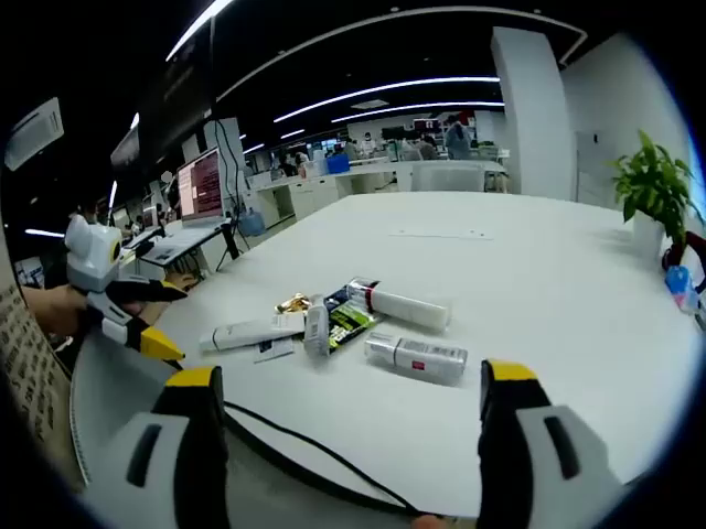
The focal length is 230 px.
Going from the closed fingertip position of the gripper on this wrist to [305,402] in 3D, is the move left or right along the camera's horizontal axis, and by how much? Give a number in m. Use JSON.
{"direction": "left", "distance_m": 0.064}

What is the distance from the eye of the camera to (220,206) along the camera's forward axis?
24.00 inches

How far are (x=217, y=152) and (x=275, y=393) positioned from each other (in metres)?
0.657

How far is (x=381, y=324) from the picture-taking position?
33.2cm

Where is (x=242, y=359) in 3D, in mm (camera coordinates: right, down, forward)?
(-165, 146, 304)

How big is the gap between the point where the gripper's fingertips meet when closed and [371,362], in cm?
16.1

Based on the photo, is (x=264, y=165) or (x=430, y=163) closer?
(x=430, y=163)

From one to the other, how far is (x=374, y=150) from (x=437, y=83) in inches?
90.44

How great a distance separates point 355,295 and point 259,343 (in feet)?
0.574

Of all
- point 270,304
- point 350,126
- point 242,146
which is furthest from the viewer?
point 350,126

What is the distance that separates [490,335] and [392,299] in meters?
0.152

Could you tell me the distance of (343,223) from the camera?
32.15 inches

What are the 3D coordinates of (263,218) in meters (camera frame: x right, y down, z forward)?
(-1.495, -0.778, 3.727)

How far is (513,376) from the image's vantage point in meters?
0.072

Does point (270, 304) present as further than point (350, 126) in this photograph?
No

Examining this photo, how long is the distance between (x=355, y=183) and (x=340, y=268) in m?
2.996

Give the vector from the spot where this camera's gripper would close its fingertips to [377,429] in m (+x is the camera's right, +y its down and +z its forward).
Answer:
(0.016, 0.111, 0.061)

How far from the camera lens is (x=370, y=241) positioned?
0.622 meters

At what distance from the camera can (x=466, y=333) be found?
280 millimetres

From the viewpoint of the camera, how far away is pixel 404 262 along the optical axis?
0.488 meters

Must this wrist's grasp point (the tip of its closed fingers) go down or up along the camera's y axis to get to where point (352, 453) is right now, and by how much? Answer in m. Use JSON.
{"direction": "down", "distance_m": 0.126}

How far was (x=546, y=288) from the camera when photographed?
305mm

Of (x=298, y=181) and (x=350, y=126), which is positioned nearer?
(x=298, y=181)

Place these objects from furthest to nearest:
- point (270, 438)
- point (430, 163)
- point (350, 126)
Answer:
point (350, 126) → point (430, 163) → point (270, 438)

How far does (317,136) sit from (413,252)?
566.5cm

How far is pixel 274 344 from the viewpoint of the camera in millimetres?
324

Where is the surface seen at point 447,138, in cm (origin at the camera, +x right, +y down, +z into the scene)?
(172.3, -224.2, 343.1)
